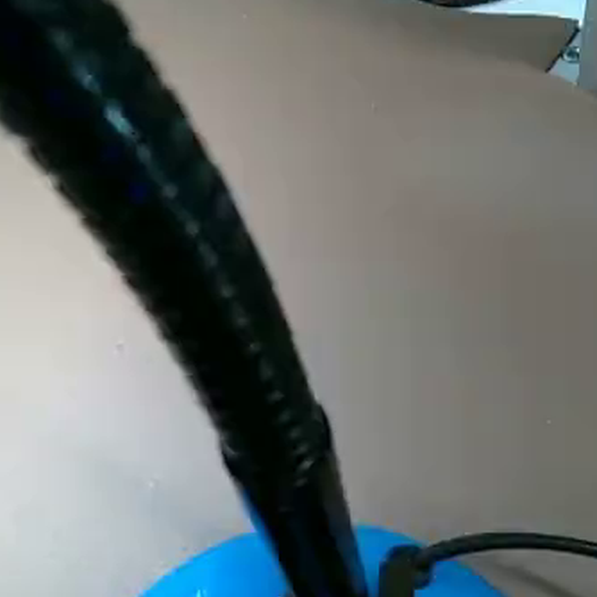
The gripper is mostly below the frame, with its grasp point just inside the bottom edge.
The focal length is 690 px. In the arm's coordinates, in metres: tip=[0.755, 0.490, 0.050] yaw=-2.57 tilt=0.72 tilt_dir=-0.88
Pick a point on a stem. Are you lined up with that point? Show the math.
Stem: at (145, 240)
Where the gripper would land if lowered straight down: (357, 592)
Error right in the picture ≈ 0.003 m
Error up in the picture ≈ -0.006 m, ignoring height (the point only appears above the landing spot because of the viewpoint)
Picture right, in the arm's axes = (cos(yaw), sin(yaw)) = (cos(-2.57), sin(-2.57)) = (-0.841, -0.541)
Picture up, in the arm's axes = (-sin(yaw), cos(yaw)) = (0.541, -0.841)
Move = error right * picture right + error up * picture up = 0.003 * (-0.841, -0.541) + (-0.006) * (0.541, -0.841) = (-0.006, 0.003) m
Target = tip + move = (0.755, 0.490) + (-0.006, 0.003) = (0.749, 0.493) m
Length of the move = sqrt((-0.006)^2 + 0.003^2) = 0.007 m
Lined up (within 0.02 m)? 0.007 < 0.02, so yes
